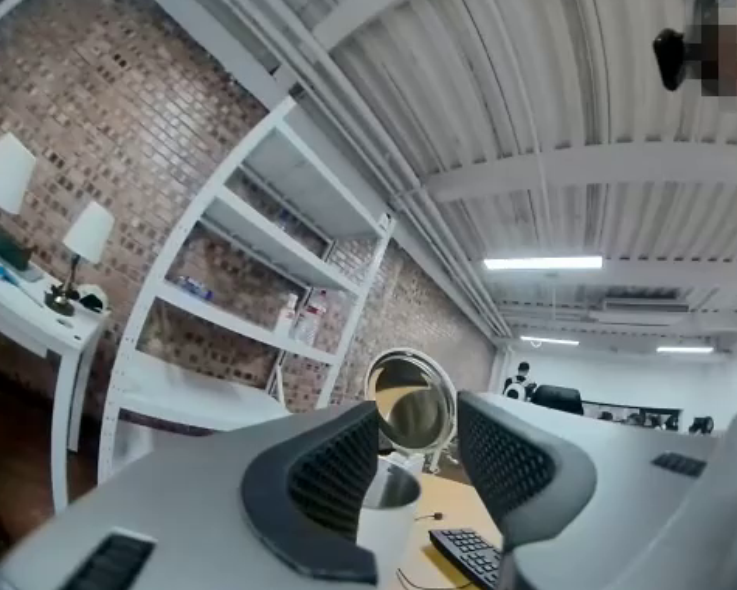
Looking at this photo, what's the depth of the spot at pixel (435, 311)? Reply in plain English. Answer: As far as I can tell, the spot at pixel (435, 311) is 3.12 m from the camera.
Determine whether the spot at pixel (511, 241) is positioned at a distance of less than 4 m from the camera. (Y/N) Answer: Y
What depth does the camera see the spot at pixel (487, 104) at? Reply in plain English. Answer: The distance between the lens and the spot at pixel (487, 104) is 1.26 m.
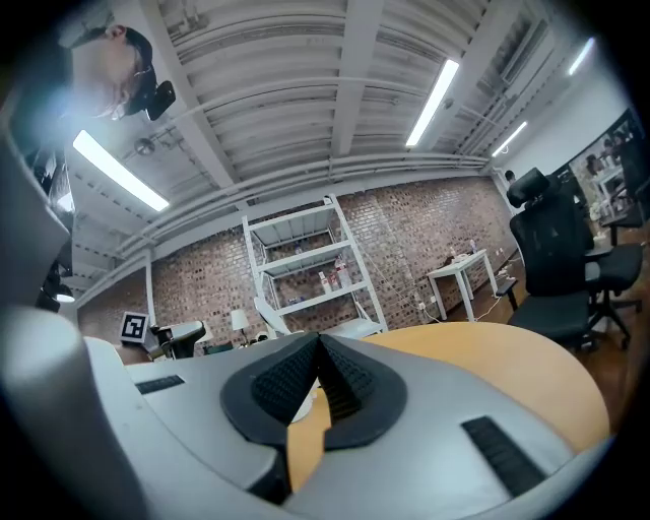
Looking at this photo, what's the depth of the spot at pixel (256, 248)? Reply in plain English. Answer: As far as I can tell, the spot at pixel (256, 248) is 1.97 m from the camera.
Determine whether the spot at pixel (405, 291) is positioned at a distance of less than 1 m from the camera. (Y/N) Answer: N
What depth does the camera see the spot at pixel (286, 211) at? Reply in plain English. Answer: The distance between the lens and the spot at pixel (286, 211) is 2.14 m.
